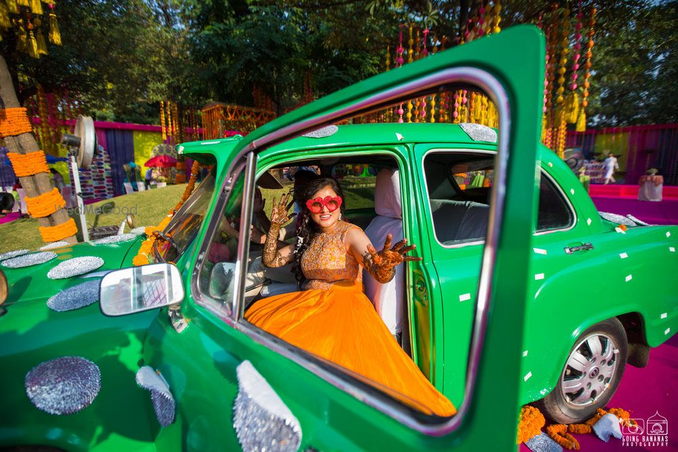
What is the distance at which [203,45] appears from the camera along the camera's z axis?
39.4 ft

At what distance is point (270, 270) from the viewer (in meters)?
2.51

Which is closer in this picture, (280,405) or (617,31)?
(280,405)

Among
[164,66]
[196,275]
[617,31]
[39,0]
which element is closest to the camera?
[196,275]

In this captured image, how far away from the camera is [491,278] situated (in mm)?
527

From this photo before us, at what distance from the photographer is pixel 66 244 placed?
2.74 m

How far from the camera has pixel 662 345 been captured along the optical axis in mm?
3297

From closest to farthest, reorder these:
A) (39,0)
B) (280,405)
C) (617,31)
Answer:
(280,405) → (39,0) → (617,31)

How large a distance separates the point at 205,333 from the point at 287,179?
380cm

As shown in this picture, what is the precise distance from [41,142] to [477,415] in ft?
39.6

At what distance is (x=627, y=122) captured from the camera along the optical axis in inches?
896

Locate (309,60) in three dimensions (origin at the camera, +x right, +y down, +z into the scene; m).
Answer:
(-1.15, -6.42, 13.02)

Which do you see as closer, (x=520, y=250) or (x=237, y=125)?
(x=520, y=250)

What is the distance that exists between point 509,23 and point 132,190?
1804 centimetres

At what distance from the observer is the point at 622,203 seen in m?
11.7

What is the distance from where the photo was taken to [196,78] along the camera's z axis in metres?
14.5

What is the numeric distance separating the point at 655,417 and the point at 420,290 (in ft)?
6.98

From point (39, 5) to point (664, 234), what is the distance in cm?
709

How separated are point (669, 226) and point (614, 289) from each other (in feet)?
3.01

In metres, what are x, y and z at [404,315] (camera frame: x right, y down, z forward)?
(0.37, 0.50, 1.88)

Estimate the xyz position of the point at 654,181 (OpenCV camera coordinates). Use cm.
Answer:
(1057, -148, 1123)

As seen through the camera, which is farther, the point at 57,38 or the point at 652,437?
the point at 57,38

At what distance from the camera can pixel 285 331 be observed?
1.43 m
